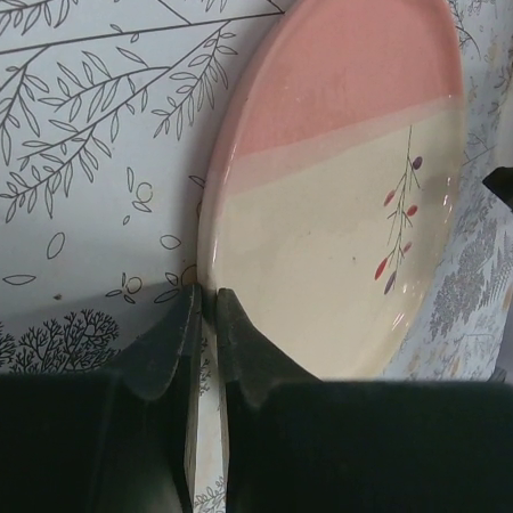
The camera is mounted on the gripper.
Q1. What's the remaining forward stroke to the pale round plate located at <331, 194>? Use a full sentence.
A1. Ignoring sideways offset, the pale round plate located at <331, 194> is ahead of the fingertips along the gripper's pointing direction by 59 millimeters.

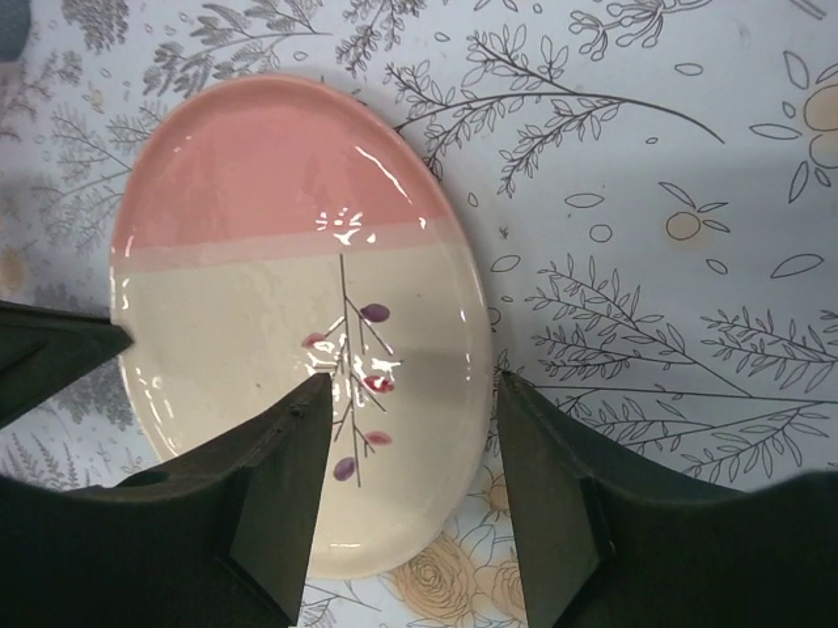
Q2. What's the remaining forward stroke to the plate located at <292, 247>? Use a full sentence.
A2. Ignoring sideways offset, the plate located at <292, 247> is ahead of the fingertips along the gripper's pointing direction by 70 millimeters.

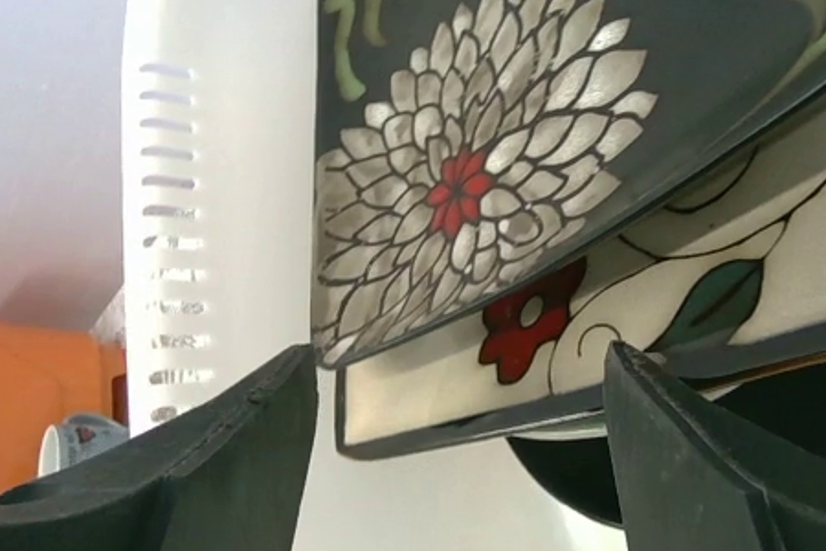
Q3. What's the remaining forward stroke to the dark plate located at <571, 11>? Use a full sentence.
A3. Ignoring sideways offset, the dark plate located at <571, 11> is ahead of the fingertips along the gripper's pointing direction by 91 millimeters.

